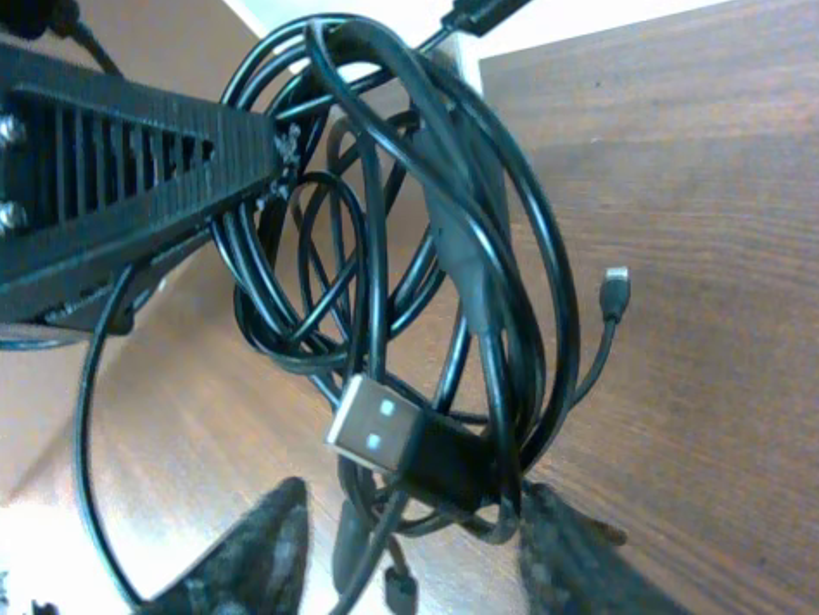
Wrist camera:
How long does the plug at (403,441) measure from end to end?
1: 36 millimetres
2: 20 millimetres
1
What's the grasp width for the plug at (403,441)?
16 millimetres
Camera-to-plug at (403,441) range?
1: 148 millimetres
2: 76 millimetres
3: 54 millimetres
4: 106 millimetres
4
